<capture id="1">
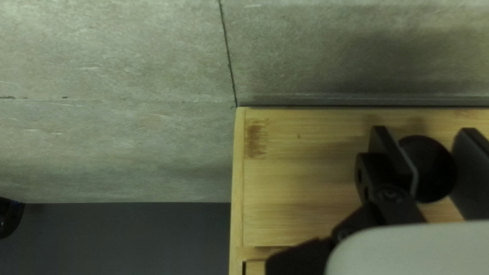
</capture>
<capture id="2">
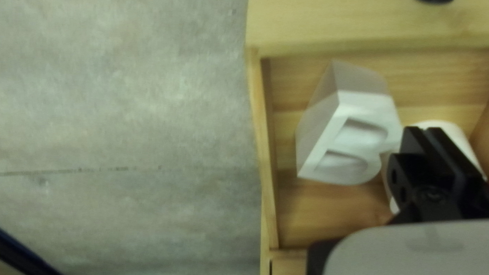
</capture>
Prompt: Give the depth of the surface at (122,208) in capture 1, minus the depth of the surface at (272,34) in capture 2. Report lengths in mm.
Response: 381

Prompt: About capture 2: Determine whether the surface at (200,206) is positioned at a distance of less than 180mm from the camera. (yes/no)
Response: no

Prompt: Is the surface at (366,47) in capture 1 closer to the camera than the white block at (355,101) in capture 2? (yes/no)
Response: yes

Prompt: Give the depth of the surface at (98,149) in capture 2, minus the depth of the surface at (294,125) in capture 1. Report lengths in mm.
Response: 120

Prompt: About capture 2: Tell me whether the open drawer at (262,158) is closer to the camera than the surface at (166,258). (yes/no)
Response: yes

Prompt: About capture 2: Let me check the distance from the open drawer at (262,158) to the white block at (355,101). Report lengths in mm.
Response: 58

